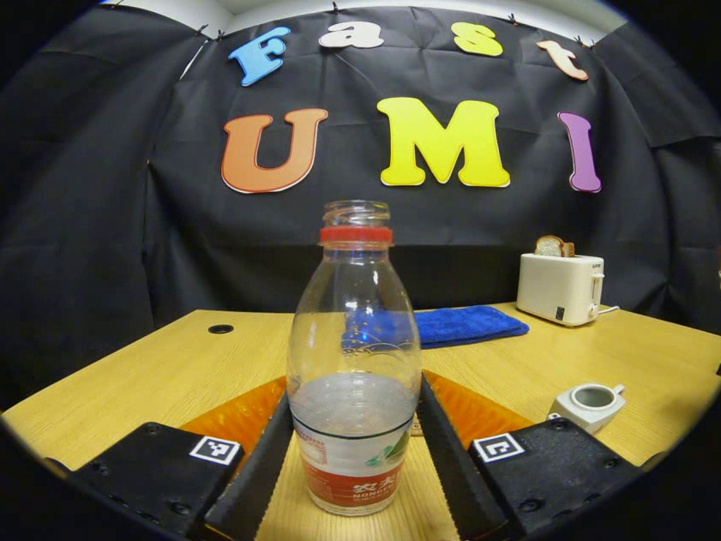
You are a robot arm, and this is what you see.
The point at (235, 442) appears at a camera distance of 0.070 m.
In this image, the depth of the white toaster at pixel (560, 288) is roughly 0.458 m.
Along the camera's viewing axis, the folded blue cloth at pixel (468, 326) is 0.448 m out.
